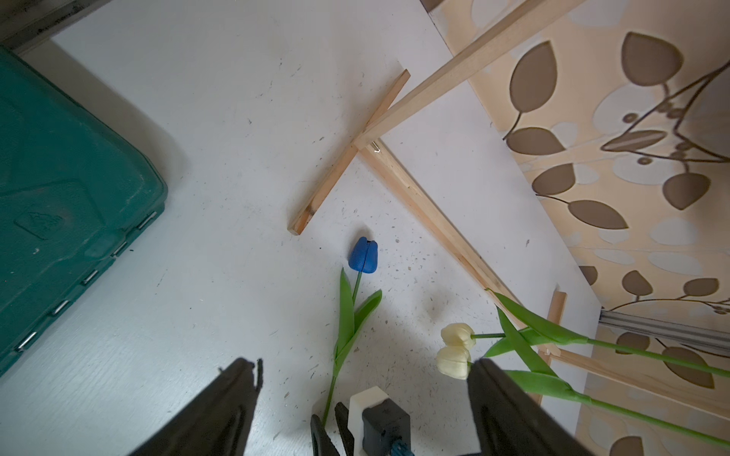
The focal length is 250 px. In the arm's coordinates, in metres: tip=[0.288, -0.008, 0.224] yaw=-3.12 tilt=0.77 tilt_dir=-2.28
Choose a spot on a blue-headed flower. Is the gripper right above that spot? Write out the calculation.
Blue-headed flower: at (363, 256)
Spot straight below the gripper: (256, 292)
Error right in the picture: about 0.117 m
Error up in the picture: about 0.034 m
Picture right, in the arm's axes = (cos(yaw), sin(yaw)) = (cos(-3.12), sin(-3.12)) = (-1.000, -0.022)
Picture up, in the arm's axes = (-sin(yaw), cos(yaw)) = (0.022, -1.000)
Move = error right * picture right + error up * picture up = 0.117 * (-1.000, -0.022) + 0.034 * (0.022, -1.000) = (-0.116, -0.037) m
Target = tip + move = (0.288, -0.008) + (-0.116, -0.037) = (0.172, -0.045) m
Distance to move = sqrt((-0.116)^2 + (-0.037)^2) = 0.122 m
Lined up (within 0.02 m)? 0.122 >= 0.02, so no
